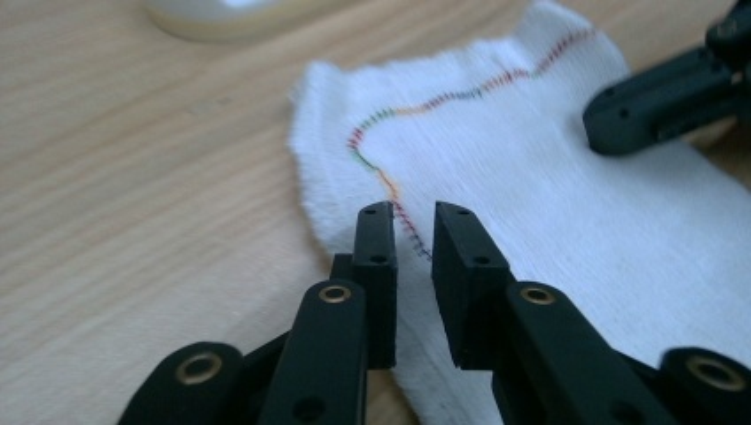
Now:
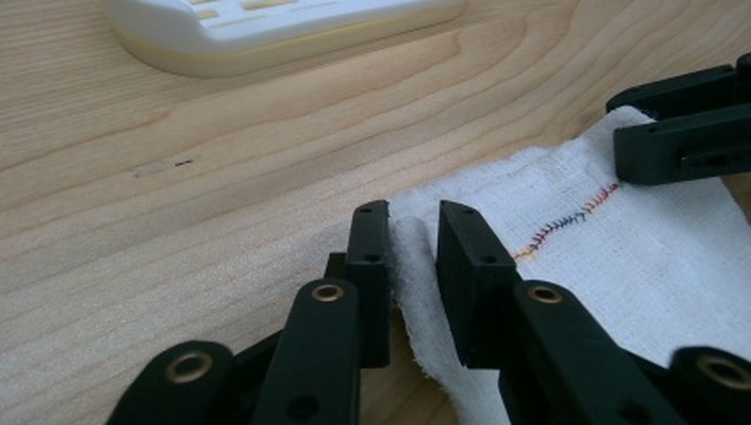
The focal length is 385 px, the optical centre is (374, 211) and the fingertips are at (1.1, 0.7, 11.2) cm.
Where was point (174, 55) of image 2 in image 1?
[200, 24]
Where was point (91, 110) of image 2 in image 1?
[147, 75]
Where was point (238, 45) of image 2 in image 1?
[247, 8]
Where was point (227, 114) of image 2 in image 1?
[249, 64]
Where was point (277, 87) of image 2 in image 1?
[283, 41]
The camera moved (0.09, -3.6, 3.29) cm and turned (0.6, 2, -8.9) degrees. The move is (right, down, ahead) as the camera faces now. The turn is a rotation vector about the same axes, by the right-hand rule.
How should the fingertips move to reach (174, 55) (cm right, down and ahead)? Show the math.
Match in image 1: (200, 24)
Lens distortion: small
Corrected for the turn = (200, 24) rotated by (-0.6, -2, 8.9) degrees = (216, 0)
Disparity in y = 0 - 55 = -55 px
Pixels from centre = 0 - 211 = -211 px
Depth = (focal length * move down - pixels from centre * move ahead) / disparity = (385 * (-3.6) - (-211) * 3.29) / (-55) = (-1386 - (-694.19)) / (-55) = -691.81 / (-55) = 12.6 cm
Right of the camera = (x - centre x) * depth / focal length = (174 - 374) * 12.6 / 385 = -6.5 cm
Down from the camera = (y - centre y) * depth / focal length = (55 - 211) * 12.6 / 385 = -5.1 cm
Offset = (right, down, depth) - fingertips = (-6.5, -5.1, 12.6) - (1.1, 0.7, 11.2) = (-7.6, -5.8, 1.4) cm
Between the fingers? no
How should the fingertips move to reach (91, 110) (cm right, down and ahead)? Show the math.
Match in image 1: (147, 75)
Lens distortion: small
Corrected for the turn = (147, 75) rotated by (-0.6, -2, 8.9) degrees = (154, 42)
Disparity in y = 42 - 110 = -68 px
Pixels from centre = 42 - 211 = -169 px
Depth = (focal length * move down - pixels from centre * move ahead) / disparity = (385 * (-3.6) - (-169) * 3.29) / (-68) = (-1386 - (-556.01)) / (-68) = -829.99 / (-68) = 12.2 cm
Right of the camera ~ -9.1 cm
Down from the camera ~ -3.3 cm
Offset = (right, down, depth) - fingertips = (-9.1, -3.3, 12.2) - (1.1, 0.7, 11.2) = (-10.2, -4.0, 1.0) cm
Between the fingers? no
